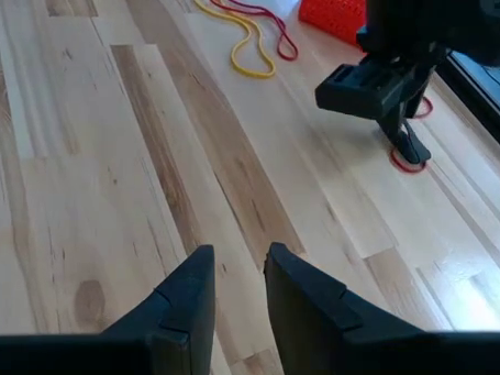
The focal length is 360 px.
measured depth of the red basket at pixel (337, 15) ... 0.41m
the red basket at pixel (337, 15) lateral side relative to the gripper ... right
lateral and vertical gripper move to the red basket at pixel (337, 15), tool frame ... right by 0.14m / up by 0.11m
